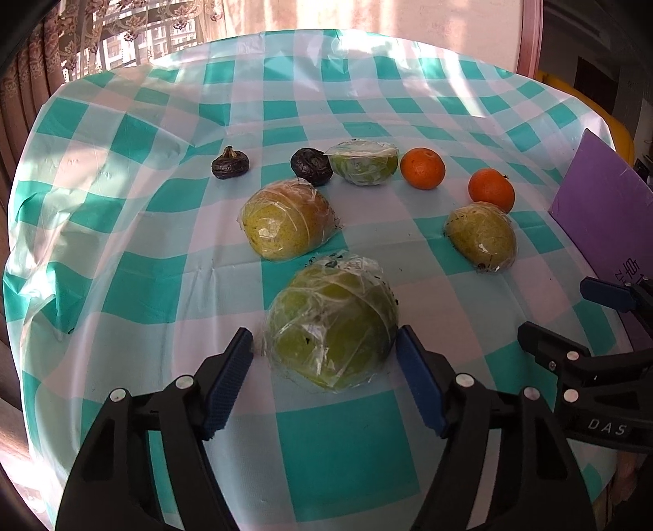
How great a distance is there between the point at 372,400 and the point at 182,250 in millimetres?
161

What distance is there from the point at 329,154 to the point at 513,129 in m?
0.435

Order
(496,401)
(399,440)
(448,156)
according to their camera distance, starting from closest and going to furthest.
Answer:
(496,401) < (399,440) < (448,156)

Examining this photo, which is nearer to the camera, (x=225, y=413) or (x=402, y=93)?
(x=225, y=413)

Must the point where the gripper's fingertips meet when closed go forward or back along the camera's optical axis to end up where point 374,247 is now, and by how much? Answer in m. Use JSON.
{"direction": "forward", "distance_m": 0.034}

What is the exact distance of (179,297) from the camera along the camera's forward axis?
0.140 m

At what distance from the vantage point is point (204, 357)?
0.117 metres

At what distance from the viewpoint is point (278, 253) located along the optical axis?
0.151 meters

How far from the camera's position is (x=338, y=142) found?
0.919 feet

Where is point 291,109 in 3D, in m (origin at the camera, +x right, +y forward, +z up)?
(-0.058, 0.361, 0.267)

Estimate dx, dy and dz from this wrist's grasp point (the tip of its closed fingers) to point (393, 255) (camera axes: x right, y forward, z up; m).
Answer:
(0.045, 0.030, 0.043)

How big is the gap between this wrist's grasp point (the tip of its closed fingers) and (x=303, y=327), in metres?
0.036

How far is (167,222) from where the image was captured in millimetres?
185

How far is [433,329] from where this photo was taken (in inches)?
4.99

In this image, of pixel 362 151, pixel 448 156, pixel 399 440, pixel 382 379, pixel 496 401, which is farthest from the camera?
pixel 448 156

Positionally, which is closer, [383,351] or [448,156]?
[383,351]

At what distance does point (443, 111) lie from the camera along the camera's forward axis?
0.375m

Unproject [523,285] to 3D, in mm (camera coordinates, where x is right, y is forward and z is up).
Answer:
(146, 143, -13)

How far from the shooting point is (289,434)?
0.095m

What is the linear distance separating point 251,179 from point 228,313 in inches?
5.66

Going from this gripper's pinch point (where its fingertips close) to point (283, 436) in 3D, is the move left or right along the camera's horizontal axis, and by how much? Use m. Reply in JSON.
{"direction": "left", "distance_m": 0.019}

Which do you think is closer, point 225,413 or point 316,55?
point 225,413

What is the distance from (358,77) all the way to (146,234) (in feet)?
1.515

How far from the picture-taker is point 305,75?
1.227 ft

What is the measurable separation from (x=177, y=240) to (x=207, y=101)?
1.046 ft

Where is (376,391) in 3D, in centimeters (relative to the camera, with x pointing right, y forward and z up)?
(2.4, 10.8, -5.8)

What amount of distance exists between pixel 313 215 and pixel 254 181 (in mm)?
106
